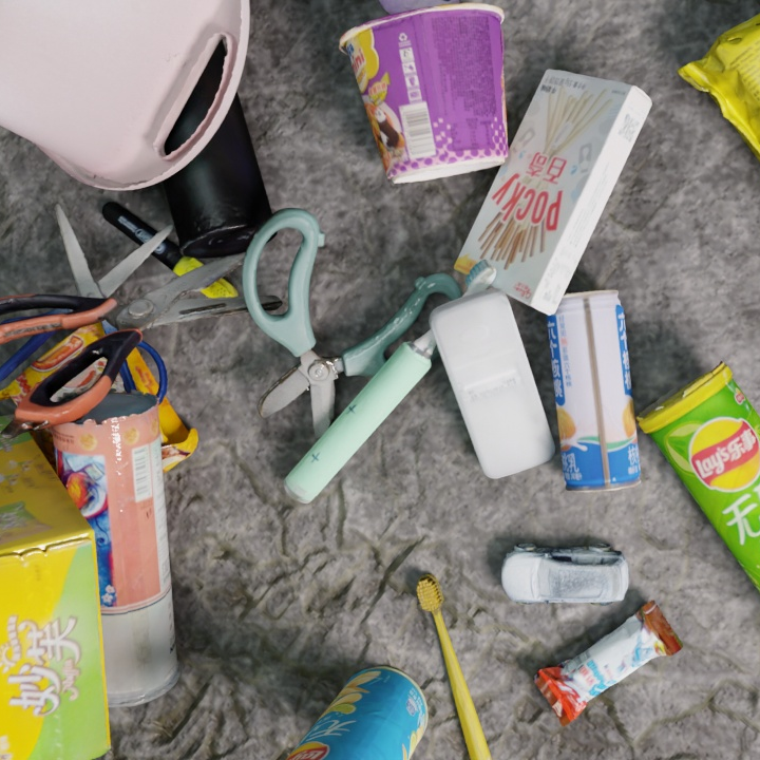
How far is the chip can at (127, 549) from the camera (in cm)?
67.3
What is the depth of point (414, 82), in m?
0.605
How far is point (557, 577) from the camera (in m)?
0.668
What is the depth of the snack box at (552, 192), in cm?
65.9
